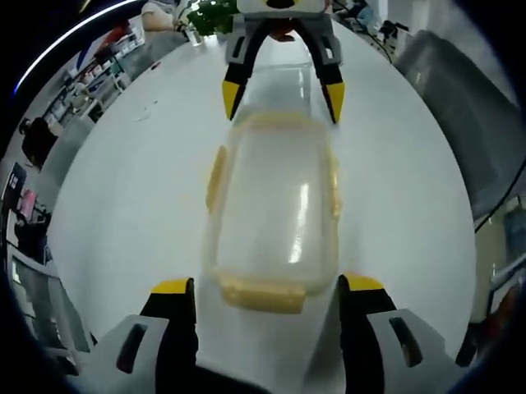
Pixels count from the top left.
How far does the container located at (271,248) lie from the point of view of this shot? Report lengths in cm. 14.0 cm
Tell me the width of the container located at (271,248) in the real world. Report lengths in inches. 4.9 in
